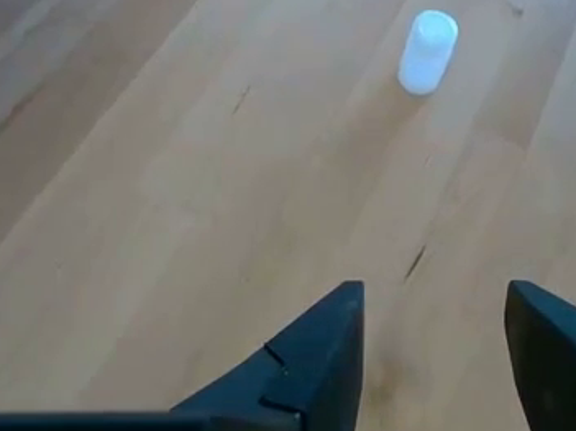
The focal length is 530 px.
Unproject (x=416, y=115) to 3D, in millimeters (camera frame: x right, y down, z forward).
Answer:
(99, -78, 401)

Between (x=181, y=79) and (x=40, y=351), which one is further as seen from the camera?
(x=181, y=79)

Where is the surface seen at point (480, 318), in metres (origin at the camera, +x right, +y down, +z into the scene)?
(0.131, 0.071, 0.348)

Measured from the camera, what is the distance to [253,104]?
0.403 metres

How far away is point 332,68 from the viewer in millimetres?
415

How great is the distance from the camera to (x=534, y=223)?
371mm

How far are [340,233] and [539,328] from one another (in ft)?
0.957

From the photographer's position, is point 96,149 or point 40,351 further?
point 96,149

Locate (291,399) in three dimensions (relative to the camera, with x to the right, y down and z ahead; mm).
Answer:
(1, 22, 63)

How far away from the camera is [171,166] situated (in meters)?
0.386

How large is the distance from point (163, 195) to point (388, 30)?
0.725 ft

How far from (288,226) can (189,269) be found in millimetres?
69

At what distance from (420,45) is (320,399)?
0.333 meters

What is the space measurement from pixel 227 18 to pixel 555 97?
273 millimetres

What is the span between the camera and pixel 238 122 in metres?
0.398

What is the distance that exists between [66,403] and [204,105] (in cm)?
21.3

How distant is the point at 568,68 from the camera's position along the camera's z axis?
0.420 m

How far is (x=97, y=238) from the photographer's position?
367mm

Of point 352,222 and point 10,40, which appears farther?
point 10,40

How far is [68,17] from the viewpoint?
0.426m

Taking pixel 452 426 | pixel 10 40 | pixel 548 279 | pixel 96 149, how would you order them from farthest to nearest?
1. pixel 10 40
2. pixel 96 149
3. pixel 548 279
4. pixel 452 426

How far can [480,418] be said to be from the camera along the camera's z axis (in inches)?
12.81

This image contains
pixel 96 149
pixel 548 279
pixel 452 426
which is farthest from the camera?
pixel 96 149
